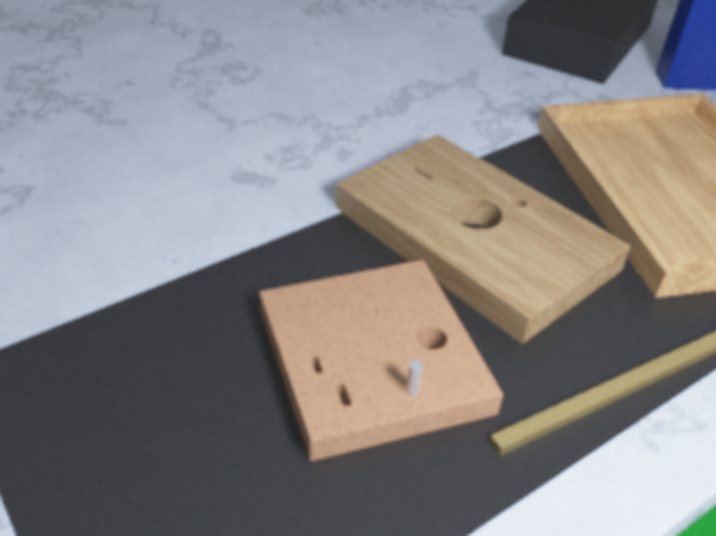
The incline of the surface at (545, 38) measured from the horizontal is 89 degrees.
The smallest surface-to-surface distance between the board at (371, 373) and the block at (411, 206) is 0.8 centimetres.
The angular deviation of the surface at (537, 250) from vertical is 90 degrees.
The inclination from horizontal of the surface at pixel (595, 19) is 0 degrees.
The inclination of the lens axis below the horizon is 42 degrees.
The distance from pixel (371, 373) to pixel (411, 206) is 15.8 centimetres.
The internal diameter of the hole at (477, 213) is 3.7 centimetres.
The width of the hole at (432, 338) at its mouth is 1.9 centimetres.
